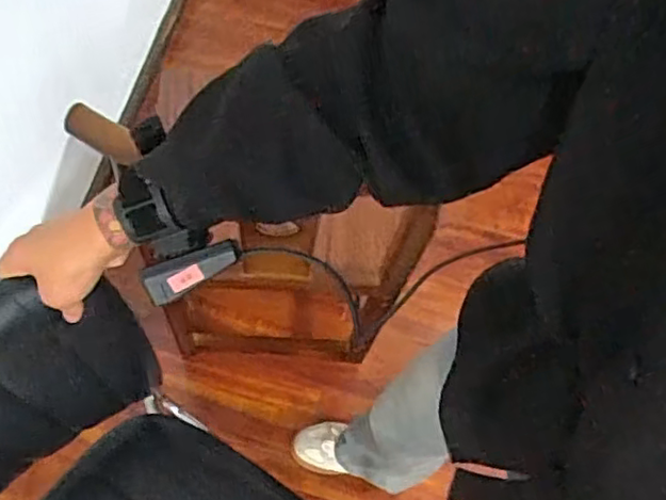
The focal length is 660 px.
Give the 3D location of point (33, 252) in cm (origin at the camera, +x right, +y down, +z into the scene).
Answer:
(-21.0, 0.3, 44.6)

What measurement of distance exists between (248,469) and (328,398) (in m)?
0.495

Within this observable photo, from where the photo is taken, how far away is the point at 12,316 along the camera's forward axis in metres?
0.487

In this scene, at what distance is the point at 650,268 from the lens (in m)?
0.379

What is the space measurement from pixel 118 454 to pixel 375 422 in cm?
36.1

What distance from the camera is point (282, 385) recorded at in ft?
4.371

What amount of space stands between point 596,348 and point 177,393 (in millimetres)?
1034

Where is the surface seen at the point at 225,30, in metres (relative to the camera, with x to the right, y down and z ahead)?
(-0.281, -0.524, 1.752)

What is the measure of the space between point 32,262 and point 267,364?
3.030ft

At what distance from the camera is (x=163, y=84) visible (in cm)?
165.2

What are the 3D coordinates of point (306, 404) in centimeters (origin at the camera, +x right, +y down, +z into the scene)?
(-5.8, 32.5, 133.2)

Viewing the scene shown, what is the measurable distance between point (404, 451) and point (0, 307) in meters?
0.639

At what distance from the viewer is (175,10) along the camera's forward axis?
1.659m

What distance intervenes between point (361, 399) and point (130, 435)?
619mm

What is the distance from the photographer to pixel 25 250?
0.454 m

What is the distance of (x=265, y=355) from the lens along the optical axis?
4.397 feet

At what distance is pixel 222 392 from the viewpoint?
130.5cm

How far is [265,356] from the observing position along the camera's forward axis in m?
1.340
